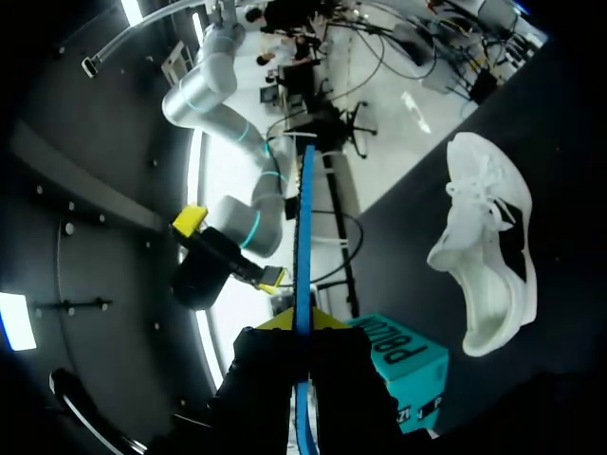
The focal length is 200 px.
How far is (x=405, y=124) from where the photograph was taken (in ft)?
4.228

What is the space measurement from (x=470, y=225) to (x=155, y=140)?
451.9cm

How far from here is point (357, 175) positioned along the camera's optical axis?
249.3 cm

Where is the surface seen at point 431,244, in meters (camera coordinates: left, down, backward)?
(-0.270, 0.024, -0.365)

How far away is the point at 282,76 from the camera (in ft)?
10.988

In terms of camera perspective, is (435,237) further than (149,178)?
No

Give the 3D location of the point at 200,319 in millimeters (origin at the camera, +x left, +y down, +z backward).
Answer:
(1530, 1292, -2483)

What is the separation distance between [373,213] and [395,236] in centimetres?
15.0

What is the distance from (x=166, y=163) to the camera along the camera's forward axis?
301.8 cm

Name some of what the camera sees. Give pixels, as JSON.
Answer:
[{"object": "shoe", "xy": [484, 257]}]

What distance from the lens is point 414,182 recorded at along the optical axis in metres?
0.389

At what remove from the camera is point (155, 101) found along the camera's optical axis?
103.80 inches

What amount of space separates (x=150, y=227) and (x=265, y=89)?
368.8 centimetres

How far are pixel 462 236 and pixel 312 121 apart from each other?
1.891 metres

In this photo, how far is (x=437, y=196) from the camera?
32.3 centimetres

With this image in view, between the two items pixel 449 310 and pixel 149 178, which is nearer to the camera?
pixel 449 310

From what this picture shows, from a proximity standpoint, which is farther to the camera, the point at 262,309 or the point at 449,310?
the point at 262,309

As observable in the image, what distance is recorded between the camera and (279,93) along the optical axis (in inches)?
139.26
